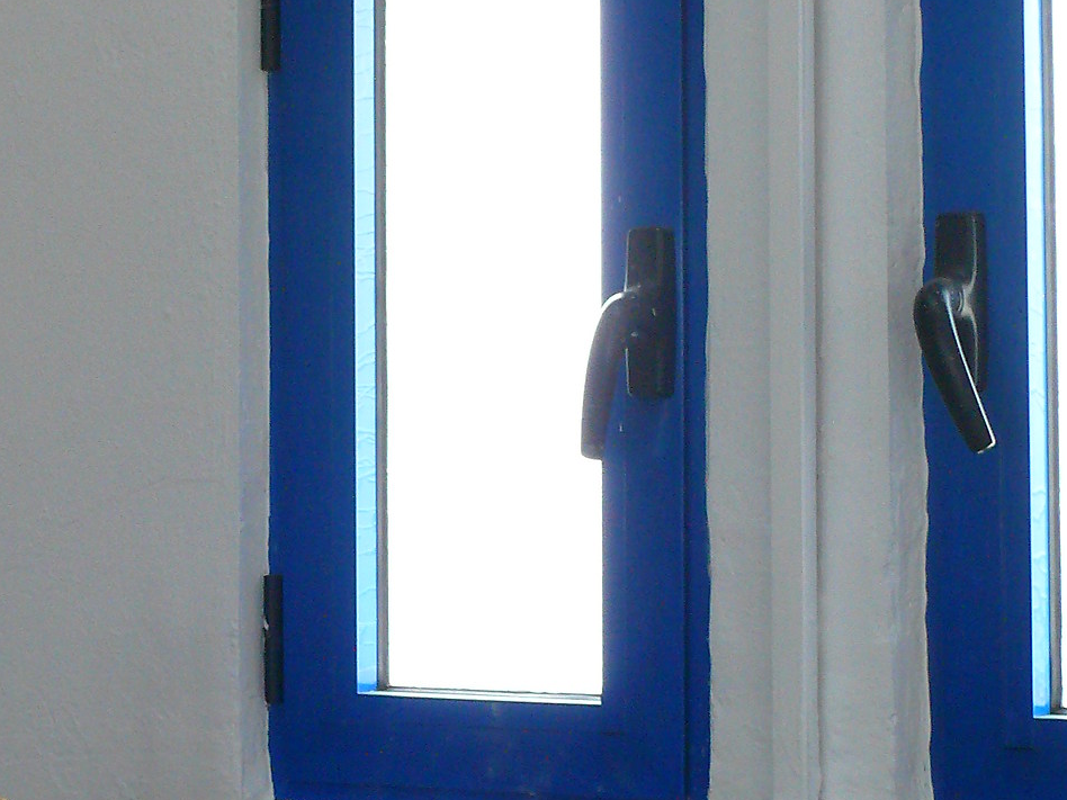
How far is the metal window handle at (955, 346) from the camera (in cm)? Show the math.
Edge pixels: (961, 211), (973, 453)
Real size ≈ 16.3 cm
Apparent size = √((973 - 961)² + (453 - 211)²) = 242 px
Focal length ≈ 3510 px
Depth = focal length × real size / apparent size = 3510 × 16.3 / 242 = 236.4 cm
